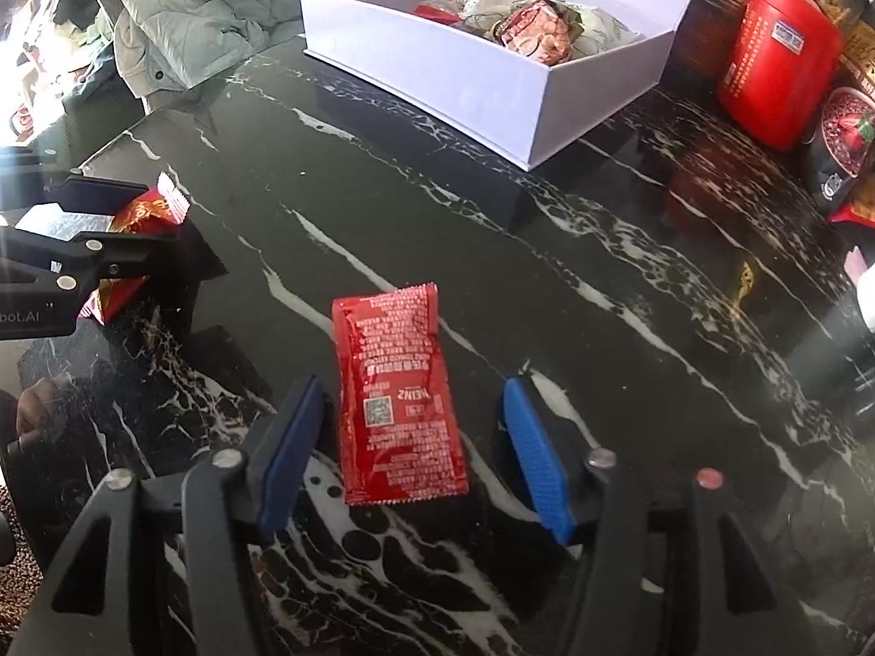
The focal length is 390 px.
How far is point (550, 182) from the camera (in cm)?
18.7
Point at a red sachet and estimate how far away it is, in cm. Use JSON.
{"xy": [158, 212], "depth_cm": 14.6}
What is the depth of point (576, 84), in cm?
16.6
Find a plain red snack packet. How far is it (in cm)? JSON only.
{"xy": [401, 452], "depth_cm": 11.1}
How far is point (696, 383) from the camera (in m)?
0.125
